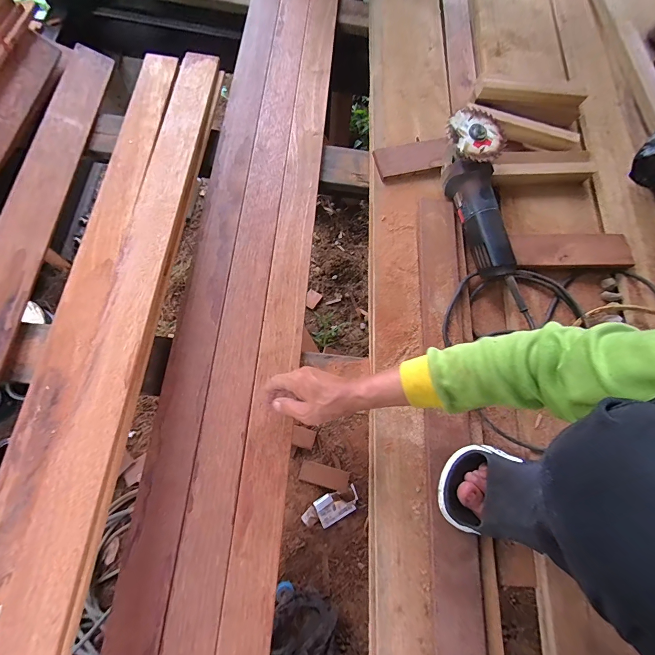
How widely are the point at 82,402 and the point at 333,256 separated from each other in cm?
114.3

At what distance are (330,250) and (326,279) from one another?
0.522ft

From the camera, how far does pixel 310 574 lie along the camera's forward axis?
1095mm

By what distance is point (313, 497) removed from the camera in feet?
3.746

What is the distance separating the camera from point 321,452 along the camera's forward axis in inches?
46.92

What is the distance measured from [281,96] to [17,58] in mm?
457

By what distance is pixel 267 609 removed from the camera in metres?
0.427

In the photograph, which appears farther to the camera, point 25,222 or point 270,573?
point 25,222

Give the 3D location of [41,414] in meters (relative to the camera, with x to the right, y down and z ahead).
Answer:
(-0.396, 0.119, 0.455)

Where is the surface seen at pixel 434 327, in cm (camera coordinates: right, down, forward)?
(16.8, -0.1, 51.9)

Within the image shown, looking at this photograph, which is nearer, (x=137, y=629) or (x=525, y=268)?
(x=137, y=629)

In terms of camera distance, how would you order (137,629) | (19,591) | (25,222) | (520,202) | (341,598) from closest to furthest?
(19,591) < (137,629) < (25,222) < (520,202) < (341,598)

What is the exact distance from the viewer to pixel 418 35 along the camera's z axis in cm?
75.2

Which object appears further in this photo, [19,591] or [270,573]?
[270,573]

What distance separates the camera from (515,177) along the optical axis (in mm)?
618

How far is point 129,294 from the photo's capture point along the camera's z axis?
461 millimetres

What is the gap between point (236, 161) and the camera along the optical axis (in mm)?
612

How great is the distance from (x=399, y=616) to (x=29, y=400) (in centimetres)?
57.2

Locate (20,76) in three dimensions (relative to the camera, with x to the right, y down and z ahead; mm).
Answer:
(-536, -439, 562)

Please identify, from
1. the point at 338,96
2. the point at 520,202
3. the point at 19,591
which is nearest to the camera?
the point at 19,591

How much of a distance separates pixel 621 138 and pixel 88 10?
51.56 inches

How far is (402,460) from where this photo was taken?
0.480 m

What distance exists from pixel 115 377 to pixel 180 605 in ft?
0.979
